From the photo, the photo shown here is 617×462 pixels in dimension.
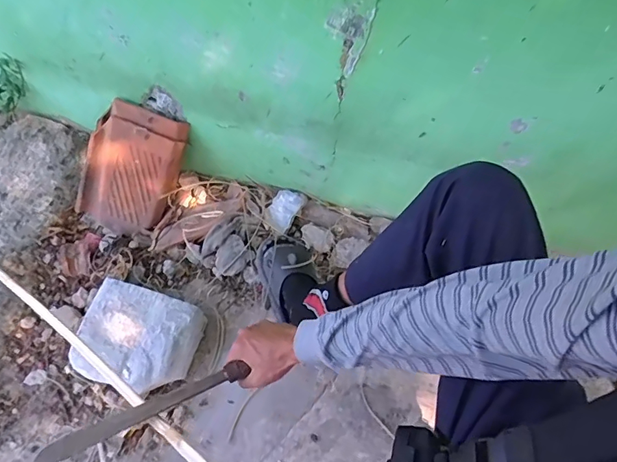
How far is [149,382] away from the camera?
2.884 ft

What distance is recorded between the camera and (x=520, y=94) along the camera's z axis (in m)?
0.744

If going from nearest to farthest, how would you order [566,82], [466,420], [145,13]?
[466,420], [566,82], [145,13]

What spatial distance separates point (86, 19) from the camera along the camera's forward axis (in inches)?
33.09

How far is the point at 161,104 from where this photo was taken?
999 mm

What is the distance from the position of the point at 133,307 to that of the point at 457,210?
2.219 feet

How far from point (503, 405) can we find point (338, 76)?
574mm

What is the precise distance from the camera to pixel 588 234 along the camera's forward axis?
0.926 m

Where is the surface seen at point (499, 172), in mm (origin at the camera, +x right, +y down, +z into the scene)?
(270, -84, 646)

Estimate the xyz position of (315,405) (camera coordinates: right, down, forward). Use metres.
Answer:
(0.013, 0.360, 0.942)

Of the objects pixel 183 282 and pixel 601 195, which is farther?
pixel 183 282

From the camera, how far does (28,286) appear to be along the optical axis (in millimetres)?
1040

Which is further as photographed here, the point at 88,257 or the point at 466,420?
the point at 88,257

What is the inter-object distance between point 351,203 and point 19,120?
35.56 inches

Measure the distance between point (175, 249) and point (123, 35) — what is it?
491 millimetres

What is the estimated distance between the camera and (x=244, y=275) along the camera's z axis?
3.526 feet

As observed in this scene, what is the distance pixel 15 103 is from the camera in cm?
110.4

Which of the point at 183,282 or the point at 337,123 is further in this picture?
the point at 183,282

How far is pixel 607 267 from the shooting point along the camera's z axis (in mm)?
351

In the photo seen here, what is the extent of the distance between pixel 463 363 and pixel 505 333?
0.135 m

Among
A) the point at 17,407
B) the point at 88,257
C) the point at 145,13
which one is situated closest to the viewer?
the point at 145,13

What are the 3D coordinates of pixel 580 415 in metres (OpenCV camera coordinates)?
(0.183, 0.124, 0.318)

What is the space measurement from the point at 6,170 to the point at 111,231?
0.321 meters
